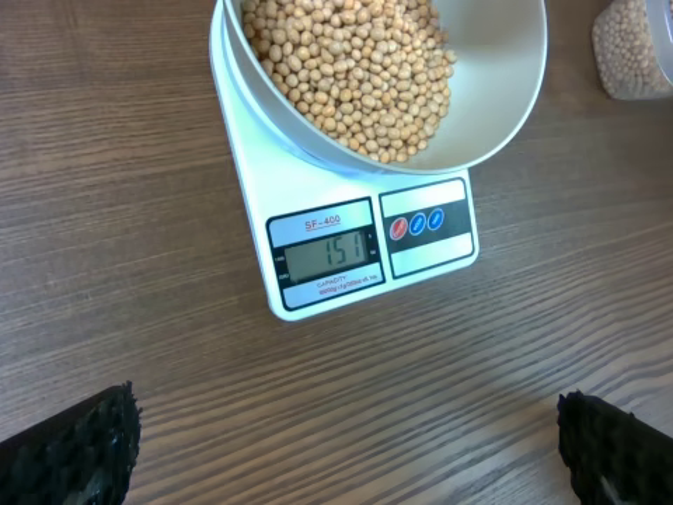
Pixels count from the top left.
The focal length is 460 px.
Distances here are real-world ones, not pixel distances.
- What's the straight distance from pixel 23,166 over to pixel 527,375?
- The distance is about 35.3 cm.
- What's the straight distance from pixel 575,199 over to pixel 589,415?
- The distance is about 32.8 cm.
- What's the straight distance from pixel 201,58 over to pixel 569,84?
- The distance is about 29.9 cm.
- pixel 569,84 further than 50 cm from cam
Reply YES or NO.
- NO
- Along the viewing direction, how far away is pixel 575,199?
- Close to 37.1 cm.
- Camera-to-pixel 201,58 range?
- 27.2 cm.
